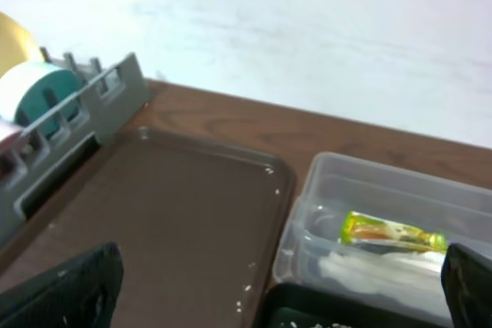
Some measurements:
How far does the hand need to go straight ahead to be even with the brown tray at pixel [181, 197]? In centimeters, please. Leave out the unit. 31.7
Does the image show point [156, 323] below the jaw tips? yes
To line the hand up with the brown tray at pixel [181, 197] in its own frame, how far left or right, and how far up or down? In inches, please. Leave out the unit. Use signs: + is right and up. [-5.4, -6.9]
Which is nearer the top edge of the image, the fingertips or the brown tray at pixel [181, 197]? the brown tray at pixel [181, 197]
